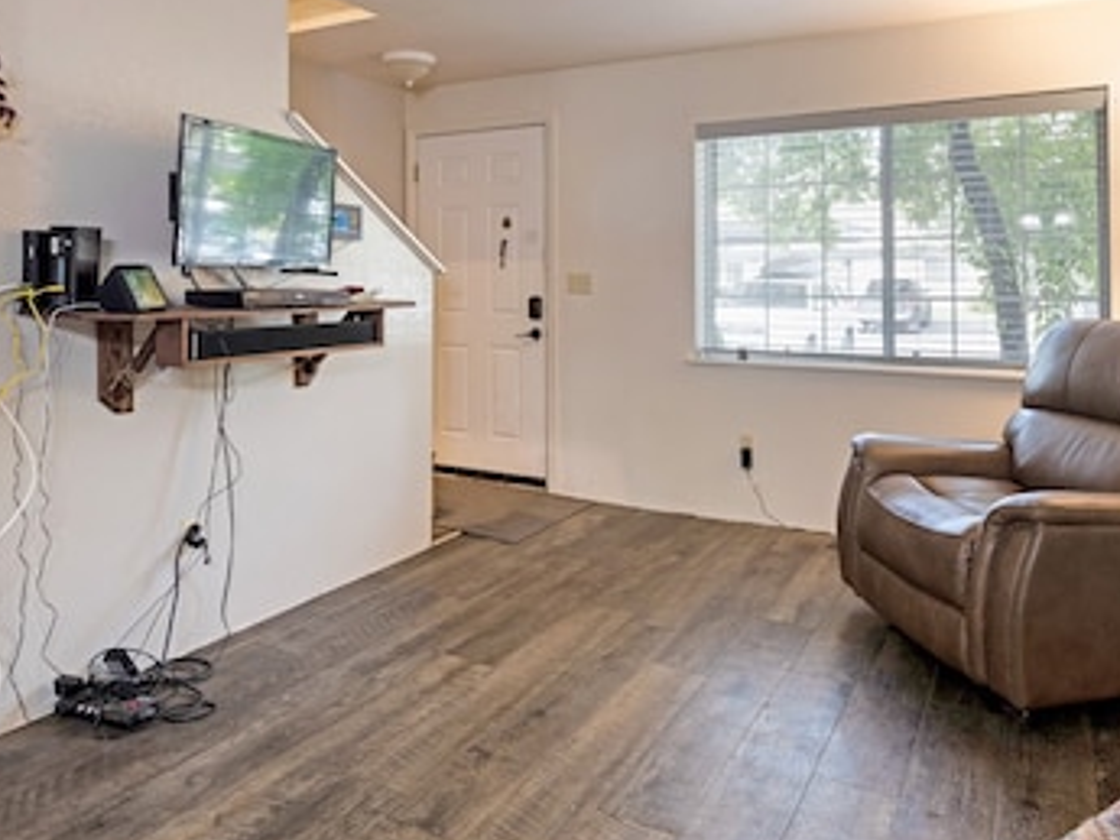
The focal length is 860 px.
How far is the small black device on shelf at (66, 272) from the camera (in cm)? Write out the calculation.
Endpoints: (61, 225), (61, 307)
Real size ≈ 21.0 cm
Apparent size = 307 − 225 = 82 px
Depth = focal length × real size / apparent size = 860 × 21.0 / 82 = 220.2 cm
